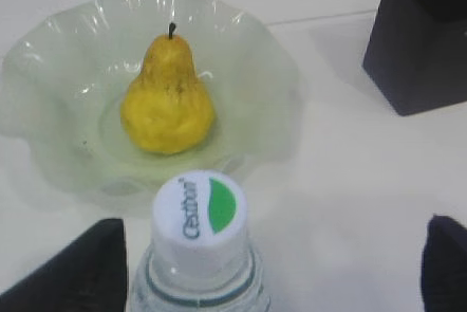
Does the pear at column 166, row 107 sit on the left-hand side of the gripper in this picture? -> yes
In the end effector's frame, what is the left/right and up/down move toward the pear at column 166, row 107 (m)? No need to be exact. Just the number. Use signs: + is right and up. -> (-0.07, -0.05)
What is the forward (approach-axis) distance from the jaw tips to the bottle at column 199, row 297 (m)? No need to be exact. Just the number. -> 0.05
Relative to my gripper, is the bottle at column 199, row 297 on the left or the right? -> left
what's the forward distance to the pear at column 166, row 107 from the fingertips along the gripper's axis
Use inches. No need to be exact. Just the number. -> 9
